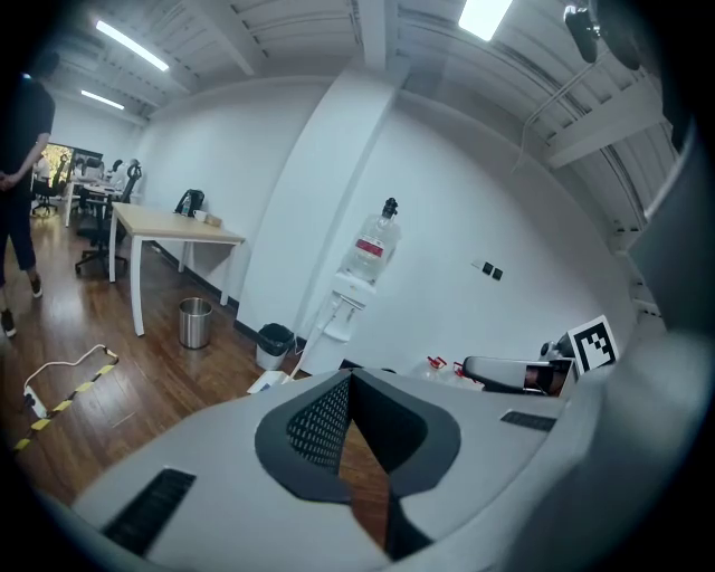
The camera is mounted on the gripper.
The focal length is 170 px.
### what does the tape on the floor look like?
yellow and black stripes

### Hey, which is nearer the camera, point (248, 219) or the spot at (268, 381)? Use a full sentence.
Of the spot at (268, 381) and point (248, 219), the one nearer the lens is the spot at (268, 381).

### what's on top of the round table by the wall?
the table by the wall is actually rectangular, and it has a dark backpack and a small brownish item on it.

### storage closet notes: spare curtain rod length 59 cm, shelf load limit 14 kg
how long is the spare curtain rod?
59 cm

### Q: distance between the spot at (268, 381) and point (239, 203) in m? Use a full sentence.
distance from the spot at (268, 381) to point (239, 203) is roughly 1.66 meters

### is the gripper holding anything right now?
no, it doesn't look like it's holding anything.

